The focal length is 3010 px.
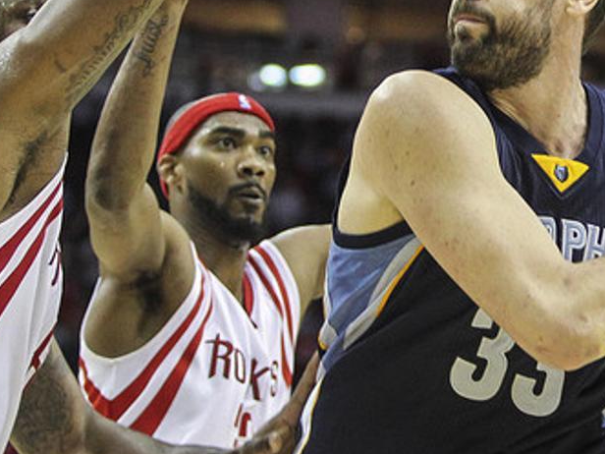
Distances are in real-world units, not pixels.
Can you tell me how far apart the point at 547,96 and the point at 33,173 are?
1.45 meters

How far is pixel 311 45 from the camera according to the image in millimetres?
44490

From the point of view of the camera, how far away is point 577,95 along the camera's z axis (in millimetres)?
6955

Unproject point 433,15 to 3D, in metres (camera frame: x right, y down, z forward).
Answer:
(2.39, -3.87, 54.92)

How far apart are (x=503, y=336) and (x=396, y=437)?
31 cm

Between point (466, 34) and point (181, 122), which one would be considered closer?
point (466, 34)

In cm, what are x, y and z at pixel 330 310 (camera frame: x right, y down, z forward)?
(6, 18, 662)

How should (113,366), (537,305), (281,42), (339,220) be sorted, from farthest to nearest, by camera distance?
(281,42) → (113,366) → (339,220) → (537,305)

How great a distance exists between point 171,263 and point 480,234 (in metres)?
3.49

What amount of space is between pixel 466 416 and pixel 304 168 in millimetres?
31893

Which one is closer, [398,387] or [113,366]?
[398,387]

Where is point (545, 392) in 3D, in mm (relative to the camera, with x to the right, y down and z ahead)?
(511, 348, 6320)

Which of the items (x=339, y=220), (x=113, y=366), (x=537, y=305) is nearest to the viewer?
(x=537, y=305)

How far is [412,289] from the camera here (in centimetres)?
634

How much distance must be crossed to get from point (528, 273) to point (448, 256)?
0.25 metres

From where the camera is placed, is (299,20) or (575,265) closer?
(575,265)

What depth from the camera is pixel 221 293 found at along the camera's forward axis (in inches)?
382

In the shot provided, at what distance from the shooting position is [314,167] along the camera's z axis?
3838cm

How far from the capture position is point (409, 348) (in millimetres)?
6343

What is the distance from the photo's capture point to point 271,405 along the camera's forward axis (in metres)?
9.57

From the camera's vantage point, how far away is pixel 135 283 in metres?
9.13

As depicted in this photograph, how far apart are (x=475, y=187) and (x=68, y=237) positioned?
1081 inches

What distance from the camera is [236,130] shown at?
10.1 m
